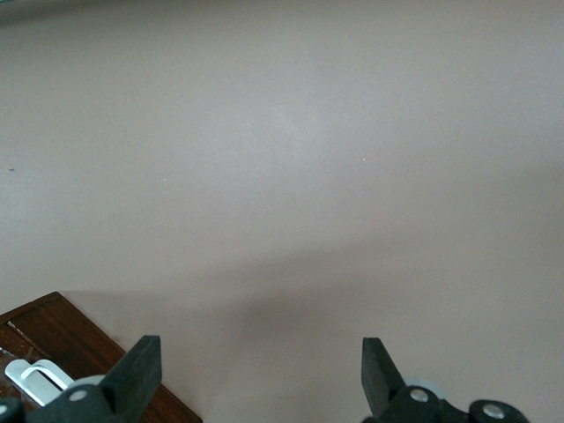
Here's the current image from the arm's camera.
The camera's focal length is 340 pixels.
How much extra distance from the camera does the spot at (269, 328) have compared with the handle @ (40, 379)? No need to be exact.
0.16 metres
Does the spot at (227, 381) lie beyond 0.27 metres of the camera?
yes
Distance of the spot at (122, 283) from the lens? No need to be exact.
0.60 metres
